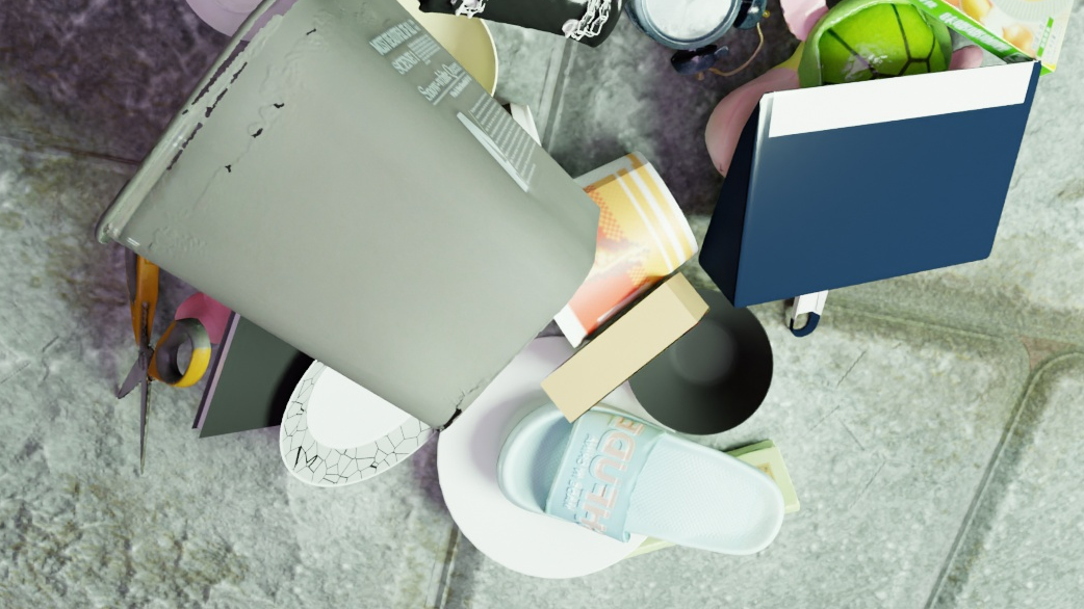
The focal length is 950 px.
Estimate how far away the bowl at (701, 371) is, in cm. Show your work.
Edge pixels: (750, 310), (664, 425)
True size ≈ 12.4 cm
Size in pixels = sqrt((750 - 664)^2 + (425 - 310)^2) = 144 px
Distance = focal length * true size / size in pixels = 950 * 12.4 / 144 = 81.8 cm
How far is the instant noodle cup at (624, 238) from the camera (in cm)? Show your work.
Edge pixels: (554, 320), (687, 219)
True size ≈ 13.1 cm
Size in pixels = sqrt((687 - 554)^2 + (320 - 219)^2) = 167 px
Distance = focal length * true size / size in pixels = 950 * 13.1 / 167 = 74.5 cm
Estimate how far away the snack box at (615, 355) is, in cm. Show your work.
Edge pixels: (553, 403), (695, 290)
True size ≈ 14.5 cm
Size in pixels = sqrt((695 - 553)^2 + (403 - 290)^2) = 181 px
Distance = focal length * true size / size in pixels = 950 * 14.5 / 181 = 76.1 cm
